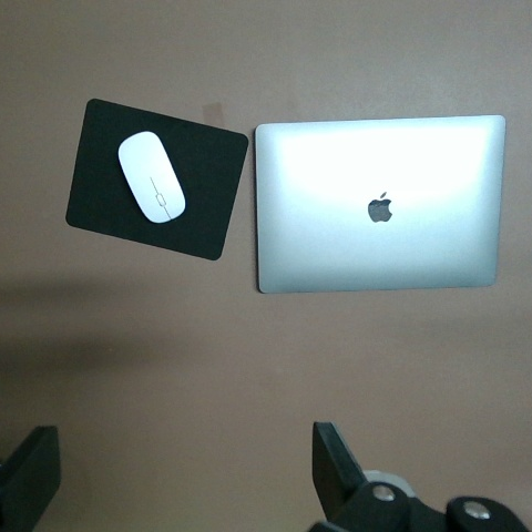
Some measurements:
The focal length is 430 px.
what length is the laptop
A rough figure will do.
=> About 303 millimetres
